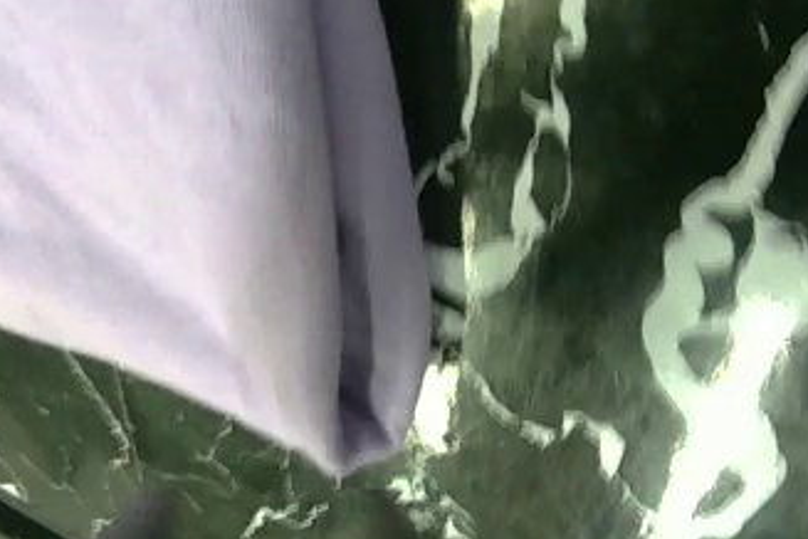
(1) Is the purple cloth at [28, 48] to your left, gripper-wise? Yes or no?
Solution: yes
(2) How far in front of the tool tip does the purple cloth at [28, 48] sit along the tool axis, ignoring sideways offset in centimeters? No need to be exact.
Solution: 5
